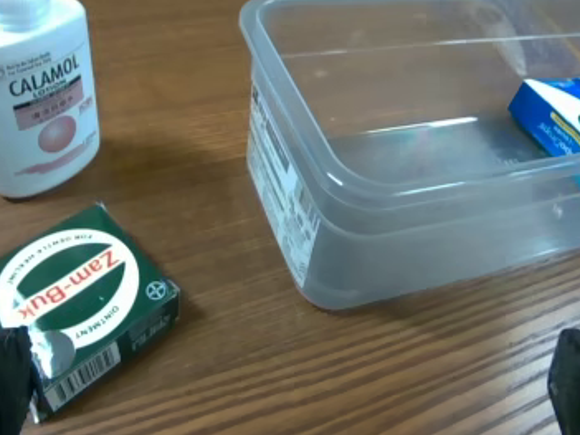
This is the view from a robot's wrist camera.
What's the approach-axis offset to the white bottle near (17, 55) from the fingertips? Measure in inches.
5.7in
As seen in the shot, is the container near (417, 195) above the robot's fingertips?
Yes
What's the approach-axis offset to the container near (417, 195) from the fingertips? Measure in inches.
3.7in
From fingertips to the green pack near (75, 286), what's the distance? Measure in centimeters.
14.9cm
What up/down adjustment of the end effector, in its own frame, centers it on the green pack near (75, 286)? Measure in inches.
2.6in down
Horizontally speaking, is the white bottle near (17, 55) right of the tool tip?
No
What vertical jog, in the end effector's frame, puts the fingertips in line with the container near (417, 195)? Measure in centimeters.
2.1cm down
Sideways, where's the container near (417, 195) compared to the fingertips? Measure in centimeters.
4.3cm to the right
